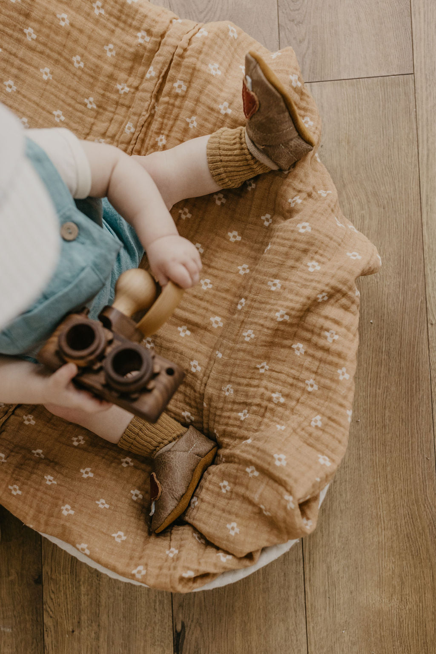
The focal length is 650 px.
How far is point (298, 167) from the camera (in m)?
0.64
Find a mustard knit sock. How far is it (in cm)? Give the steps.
Pixel: (150, 435)
Edge pixels: (118, 442), (185, 427)
Apparent size = √((185 - 118)² + (442 - 427)²) = 69 px
True size ≈ 6.8 cm
Depth = focal length · true size / apparent size = 650 · 6.8 / 69 = 64.1 cm
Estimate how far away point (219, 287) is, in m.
0.68
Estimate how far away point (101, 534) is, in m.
0.63
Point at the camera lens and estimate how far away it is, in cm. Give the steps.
Pixel: (128, 367)
Edge pixels: (108, 384), (147, 352)
Apparent size = √((147 - 108)² + (384 - 352)²) = 50 px
True size ≈ 3.5 cm
Depth = focal length · true size / apparent size = 650 · 3.5 / 50 = 45.5 cm
